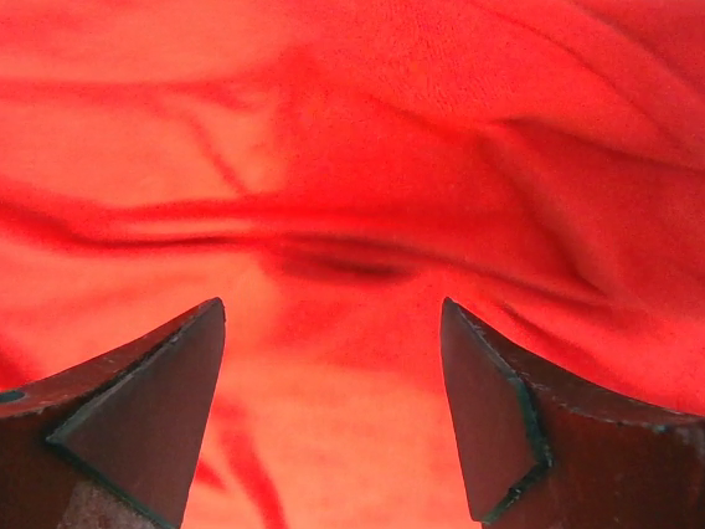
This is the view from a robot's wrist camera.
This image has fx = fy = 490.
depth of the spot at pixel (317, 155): 15.5 centimeters
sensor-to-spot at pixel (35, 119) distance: 15.8 centimeters
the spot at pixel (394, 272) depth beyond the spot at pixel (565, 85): 3.2 centimeters
